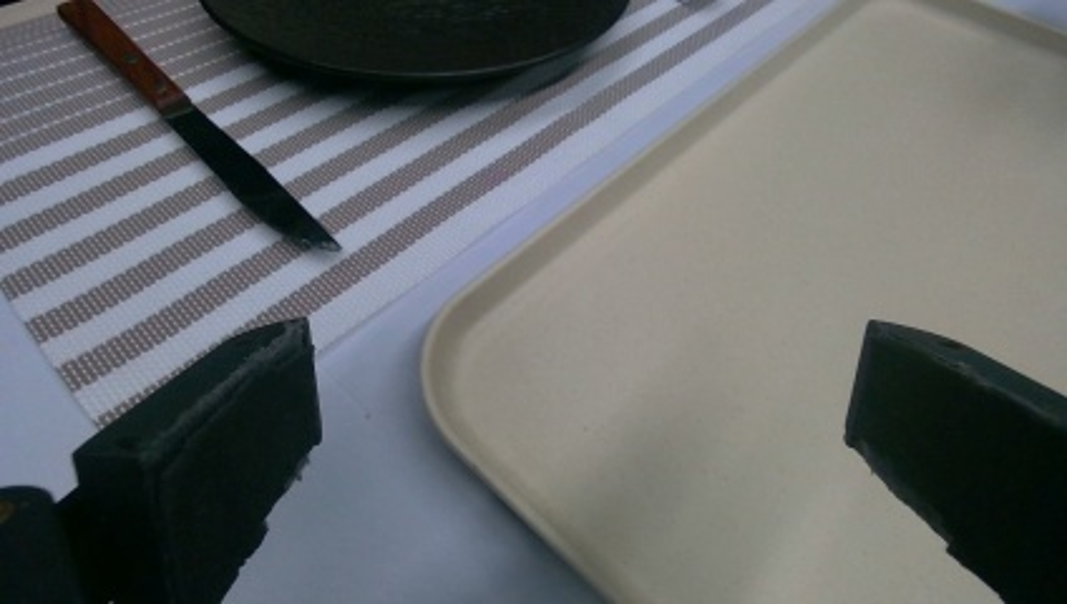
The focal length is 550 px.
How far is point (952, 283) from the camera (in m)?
0.197
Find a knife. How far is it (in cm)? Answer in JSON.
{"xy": [215, 142], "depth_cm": 21.0}
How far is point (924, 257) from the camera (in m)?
0.203
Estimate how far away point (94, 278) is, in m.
0.175
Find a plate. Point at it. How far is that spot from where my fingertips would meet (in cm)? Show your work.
Where the fingertips would meet: pixel (580, 338), depth: about 11.4 cm
Plate: pixel (416, 33), depth: about 25.4 cm
Ahead = object depth - fingertip depth = 25.4 - 11.4 = 14.0 cm
Right of the fingertips: about -6.4 cm
Down from the fingertips: about -13.3 cm
Straight-line distance = sqrt(ahead^2 + right^2 + down^2) = sqrt(14.0^2 + (-6.4)^2 + (-13.3)^2) = 20.3 cm
